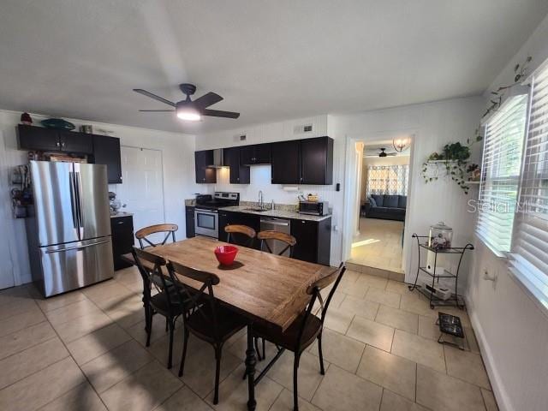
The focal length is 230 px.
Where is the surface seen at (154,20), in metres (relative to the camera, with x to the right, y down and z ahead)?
(-0.76, -1.18, 1.46)

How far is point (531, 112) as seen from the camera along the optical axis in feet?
4.85

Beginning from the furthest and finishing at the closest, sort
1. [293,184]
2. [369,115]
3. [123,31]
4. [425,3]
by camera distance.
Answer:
[293,184]
[369,115]
[123,31]
[425,3]

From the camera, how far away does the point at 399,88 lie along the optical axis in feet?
8.39

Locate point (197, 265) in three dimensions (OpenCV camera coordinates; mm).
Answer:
(-668, 526, 1999)

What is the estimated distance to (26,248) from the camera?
3422 mm

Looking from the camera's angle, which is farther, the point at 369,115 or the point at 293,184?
the point at 293,184

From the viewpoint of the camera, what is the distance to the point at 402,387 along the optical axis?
170cm

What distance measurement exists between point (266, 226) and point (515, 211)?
3012 mm

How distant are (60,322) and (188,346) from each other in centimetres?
154

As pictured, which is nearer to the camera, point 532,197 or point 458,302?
point 532,197

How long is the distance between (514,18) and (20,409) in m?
4.11

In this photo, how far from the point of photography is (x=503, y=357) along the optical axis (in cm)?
161

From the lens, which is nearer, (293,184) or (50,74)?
(50,74)

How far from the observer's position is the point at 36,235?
3012mm

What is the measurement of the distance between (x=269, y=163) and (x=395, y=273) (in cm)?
274

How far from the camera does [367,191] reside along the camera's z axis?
9195mm

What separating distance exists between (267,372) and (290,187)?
3007 mm

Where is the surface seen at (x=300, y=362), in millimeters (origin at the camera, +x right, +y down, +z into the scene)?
(218, 1314, 1917)

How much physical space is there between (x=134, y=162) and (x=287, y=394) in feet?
14.9

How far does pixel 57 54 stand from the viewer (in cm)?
185

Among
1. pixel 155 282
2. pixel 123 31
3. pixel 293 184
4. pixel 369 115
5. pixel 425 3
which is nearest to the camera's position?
pixel 425 3

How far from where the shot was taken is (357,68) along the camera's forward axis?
2.08 meters
